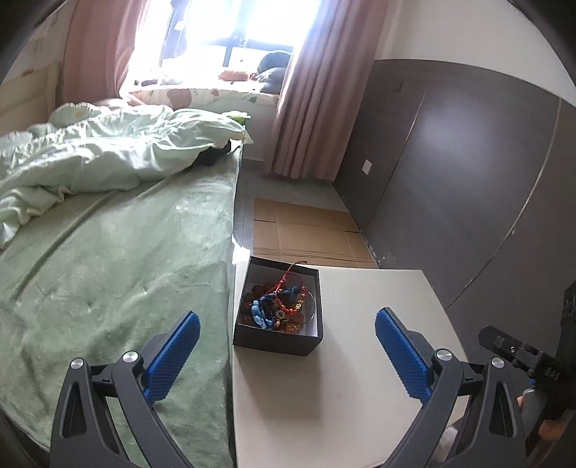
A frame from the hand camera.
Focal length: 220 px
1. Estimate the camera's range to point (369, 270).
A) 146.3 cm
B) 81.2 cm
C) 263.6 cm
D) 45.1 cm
D
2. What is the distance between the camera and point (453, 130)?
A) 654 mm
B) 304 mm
A
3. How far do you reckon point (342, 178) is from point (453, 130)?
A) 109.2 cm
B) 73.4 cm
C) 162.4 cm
A
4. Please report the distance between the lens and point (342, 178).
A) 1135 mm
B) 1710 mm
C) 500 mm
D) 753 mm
B
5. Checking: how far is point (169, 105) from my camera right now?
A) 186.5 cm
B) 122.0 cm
B
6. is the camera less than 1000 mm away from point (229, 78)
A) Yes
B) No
B
